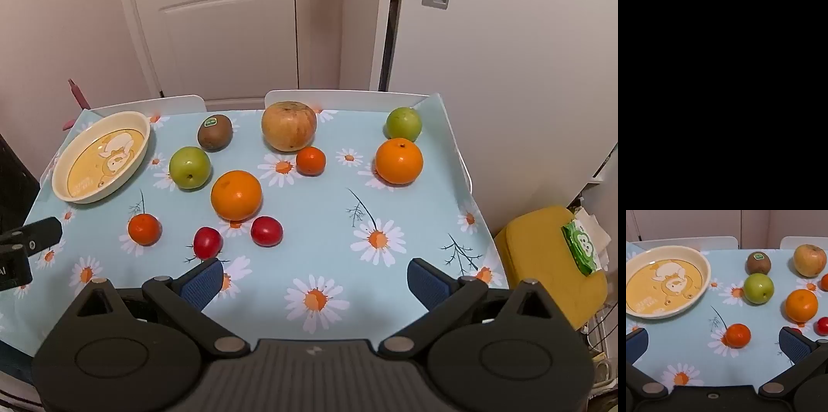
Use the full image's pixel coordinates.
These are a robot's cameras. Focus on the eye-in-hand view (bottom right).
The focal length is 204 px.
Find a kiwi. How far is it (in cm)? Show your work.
Position in the image: (758, 262)
Endpoints: (746, 263), (771, 263)
Apparent size = 771 - 746 = 25 px
True size ≈ 5.1 cm
Depth = focal length * true size / apparent size = 204 * 5.1 / 25 = 41.6 cm
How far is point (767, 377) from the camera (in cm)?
26.8
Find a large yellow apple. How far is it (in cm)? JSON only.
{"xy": [809, 260], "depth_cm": 37.4}
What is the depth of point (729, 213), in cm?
133.9
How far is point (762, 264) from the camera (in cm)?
40.0
